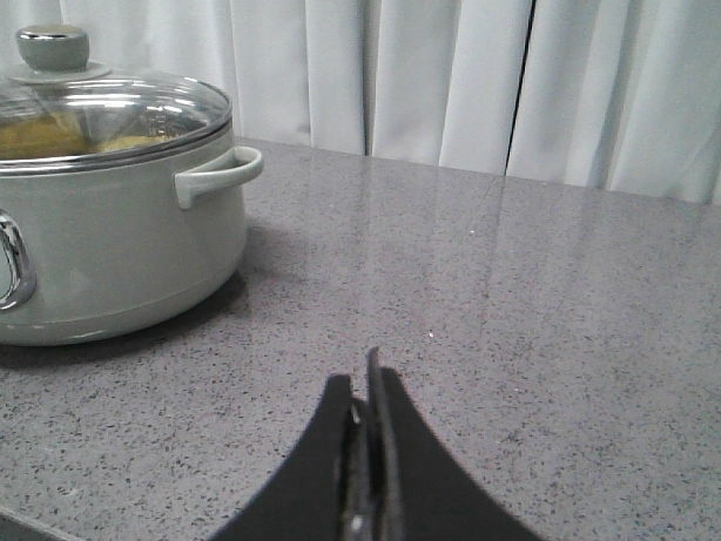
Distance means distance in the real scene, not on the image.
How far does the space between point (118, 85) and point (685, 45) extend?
1.918 ft

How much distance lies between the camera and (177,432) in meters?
0.34

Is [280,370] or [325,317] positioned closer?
[280,370]

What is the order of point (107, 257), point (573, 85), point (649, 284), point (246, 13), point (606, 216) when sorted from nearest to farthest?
point (107, 257) → point (649, 284) → point (606, 216) → point (573, 85) → point (246, 13)

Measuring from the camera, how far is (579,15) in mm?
664

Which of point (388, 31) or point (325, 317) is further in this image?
point (388, 31)

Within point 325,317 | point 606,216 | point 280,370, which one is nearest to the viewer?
point 280,370

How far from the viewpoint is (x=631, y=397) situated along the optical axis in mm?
386

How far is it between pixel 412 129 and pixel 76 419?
0.59m

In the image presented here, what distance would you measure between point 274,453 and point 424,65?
58.4cm

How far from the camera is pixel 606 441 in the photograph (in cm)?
34.9

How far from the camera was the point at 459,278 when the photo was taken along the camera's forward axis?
51.9cm

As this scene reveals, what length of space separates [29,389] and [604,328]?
41.0 cm

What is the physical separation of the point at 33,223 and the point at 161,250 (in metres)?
0.08

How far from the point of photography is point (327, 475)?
78mm

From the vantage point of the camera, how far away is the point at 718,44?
2.057 ft

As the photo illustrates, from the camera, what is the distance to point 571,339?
441 mm

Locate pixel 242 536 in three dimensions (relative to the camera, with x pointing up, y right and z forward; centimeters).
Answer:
(-3.0, -1.3, 6.5)

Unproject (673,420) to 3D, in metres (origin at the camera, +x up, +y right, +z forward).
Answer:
(-0.093, 0.195, 0.368)

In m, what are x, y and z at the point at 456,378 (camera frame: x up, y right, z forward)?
(-0.073, 0.065, 0.394)

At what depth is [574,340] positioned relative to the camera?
0.44 metres

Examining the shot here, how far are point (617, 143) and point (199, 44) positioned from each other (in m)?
0.60

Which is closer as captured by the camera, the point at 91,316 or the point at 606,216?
the point at 91,316
